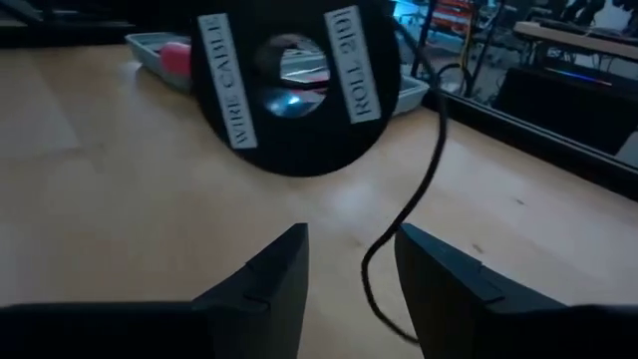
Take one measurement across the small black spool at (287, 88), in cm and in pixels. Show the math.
Actual size ≈ 6.7 cm
Edge pixels: (193, 88), (399, 88)
Size in pixels = 399 - 193 = 206 px
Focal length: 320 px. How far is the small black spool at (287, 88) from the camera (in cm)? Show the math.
Distance from the camera = focal length × actual size / size in pixels = 320 × 6.7 / 206 = 10.4 cm
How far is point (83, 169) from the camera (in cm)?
18.9
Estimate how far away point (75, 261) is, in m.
0.137
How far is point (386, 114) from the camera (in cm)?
10.2
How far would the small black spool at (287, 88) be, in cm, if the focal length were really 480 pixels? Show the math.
Distance from the camera = focal length × actual size / size in pixels = 480 × 6.7 / 206 = 15.6 cm
